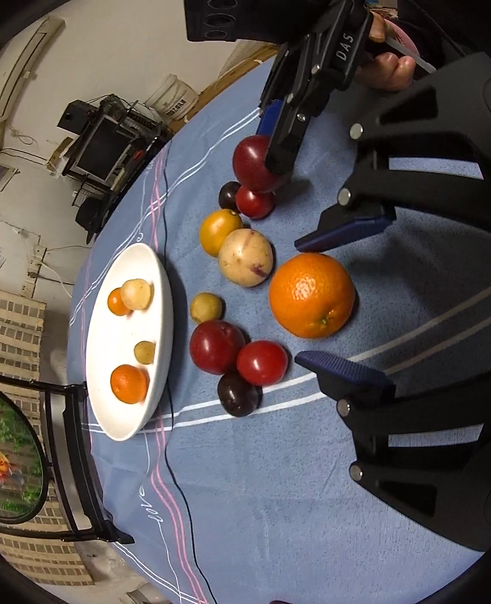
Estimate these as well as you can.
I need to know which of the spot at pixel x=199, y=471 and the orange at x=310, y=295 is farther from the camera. spot at pixel x=199, y=471
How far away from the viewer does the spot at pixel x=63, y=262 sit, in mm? 1048
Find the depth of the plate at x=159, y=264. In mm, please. 220
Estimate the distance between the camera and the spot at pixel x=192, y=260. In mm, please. 233
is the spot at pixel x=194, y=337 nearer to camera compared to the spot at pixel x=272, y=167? No.
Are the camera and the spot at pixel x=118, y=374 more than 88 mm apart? Yes.
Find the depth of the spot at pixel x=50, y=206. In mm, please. 1042
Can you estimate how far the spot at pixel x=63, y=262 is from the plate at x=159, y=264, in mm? 1272
